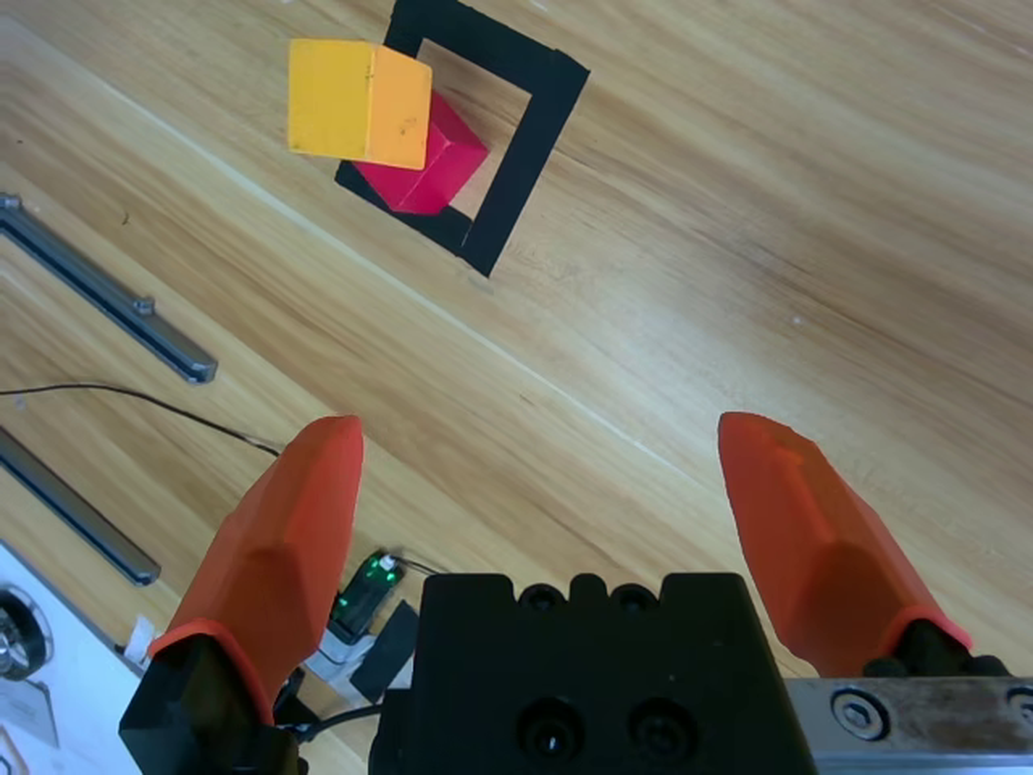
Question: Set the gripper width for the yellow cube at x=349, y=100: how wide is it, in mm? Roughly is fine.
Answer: 53 millimeters

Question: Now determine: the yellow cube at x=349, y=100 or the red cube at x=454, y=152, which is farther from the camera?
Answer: the red cube

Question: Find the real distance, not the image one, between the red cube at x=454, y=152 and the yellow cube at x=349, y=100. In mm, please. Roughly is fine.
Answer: 54 millimeters

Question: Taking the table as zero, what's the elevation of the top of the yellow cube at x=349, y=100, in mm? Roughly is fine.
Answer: 80 millimeters

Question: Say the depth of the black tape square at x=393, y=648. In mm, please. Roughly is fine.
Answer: 400 millimeters

